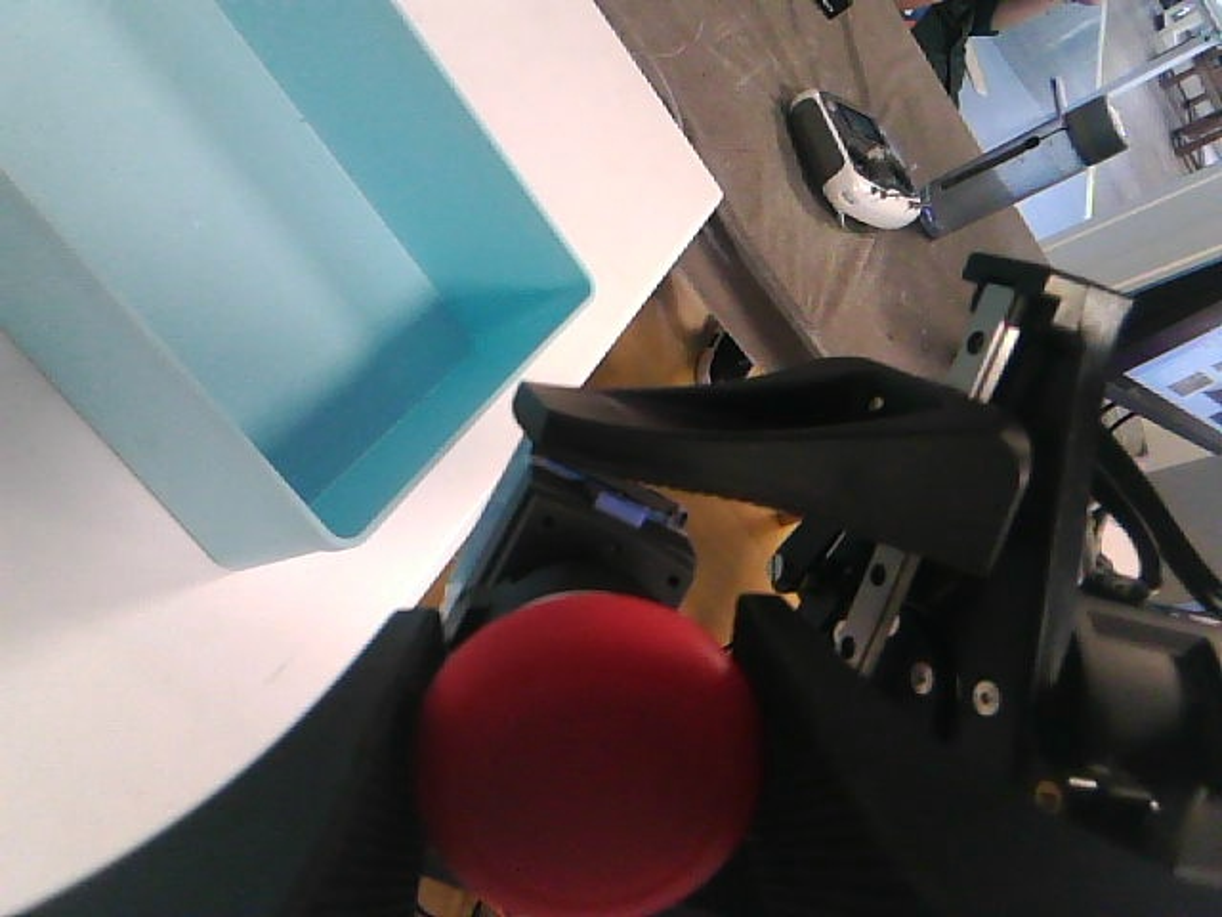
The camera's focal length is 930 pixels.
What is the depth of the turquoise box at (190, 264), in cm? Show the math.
True span ≈ 25.5 cm
Edge pixels: (58, 386), (425, 49)
Apparent span = √((425 − 58)² + (386 − 49)²) = 498 px
Distance = focal length × true span / apparent span = 930 × 25.5 / 498 = 47.6 cm
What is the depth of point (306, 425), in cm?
50.1
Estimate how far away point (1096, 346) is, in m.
0.162
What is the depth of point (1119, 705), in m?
0.164
